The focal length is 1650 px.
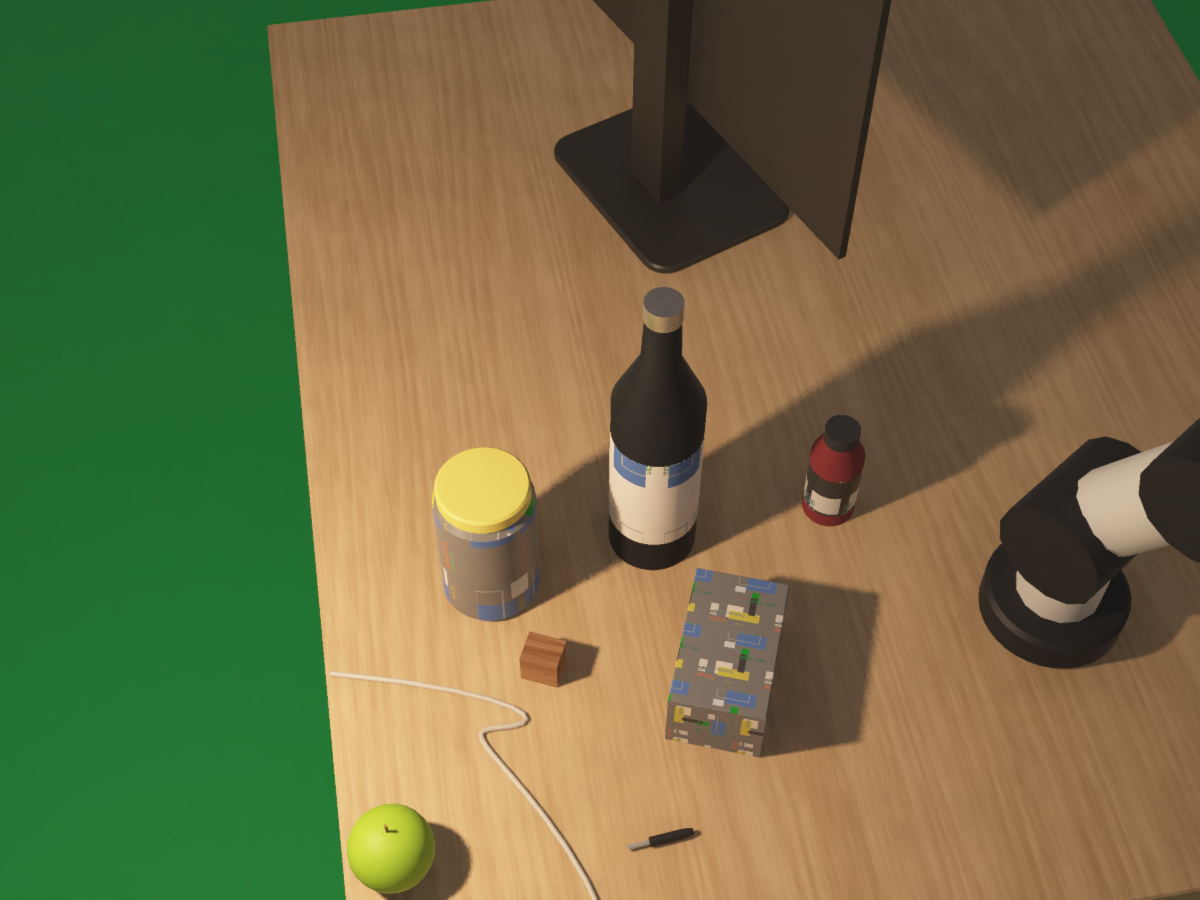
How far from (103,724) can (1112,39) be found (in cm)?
159.7

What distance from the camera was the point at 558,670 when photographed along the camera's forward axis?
1334 millimetres

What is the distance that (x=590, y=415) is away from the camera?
151.9 centimetres

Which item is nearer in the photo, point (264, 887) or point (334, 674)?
point (334, 674)

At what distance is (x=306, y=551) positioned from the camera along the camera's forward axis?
8.175ft

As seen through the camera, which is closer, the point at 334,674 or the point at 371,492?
the point at 334,674

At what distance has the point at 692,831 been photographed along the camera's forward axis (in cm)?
126.7

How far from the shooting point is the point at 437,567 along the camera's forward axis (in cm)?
141.8

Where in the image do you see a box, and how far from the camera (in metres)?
(726, 662), 1.289 metres

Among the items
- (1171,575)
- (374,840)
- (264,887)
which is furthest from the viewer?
(264,887)

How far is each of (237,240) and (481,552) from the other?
173.3cm

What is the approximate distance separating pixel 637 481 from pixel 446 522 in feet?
0.512

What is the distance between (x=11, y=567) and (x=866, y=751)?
5.231ft

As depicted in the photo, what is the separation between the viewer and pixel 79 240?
9.447 ft

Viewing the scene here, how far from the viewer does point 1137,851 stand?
1.266 meters

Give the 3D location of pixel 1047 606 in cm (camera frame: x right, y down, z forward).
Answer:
(36.3, 12.7, 133.6)

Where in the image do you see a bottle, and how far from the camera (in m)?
(834,472), 1.384 m

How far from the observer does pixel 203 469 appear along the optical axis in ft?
8.475

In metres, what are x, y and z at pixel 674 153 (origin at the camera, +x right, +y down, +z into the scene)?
(0.074, -0.293, 1.627)
